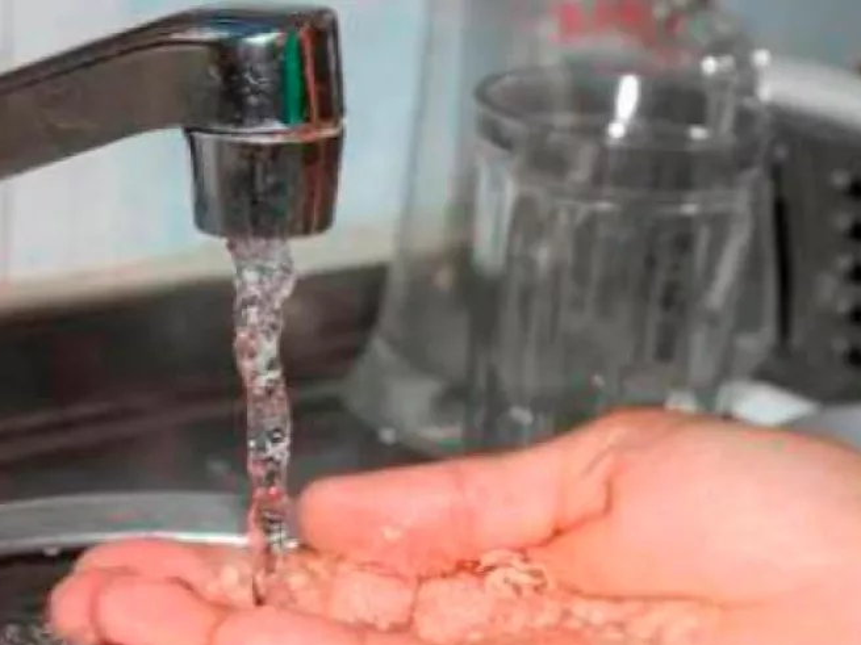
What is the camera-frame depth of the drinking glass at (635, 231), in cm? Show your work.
Edges: (558, 62), (558, 434)
True span across the line of sight ≈ 12.1 cm
Span in the image = 434 - 62 = 372 px
Focal length ≈ 2530 px
Distance = focal length * true span / span in the image = 2530 * 12.1 / 372 = 82.3 cm
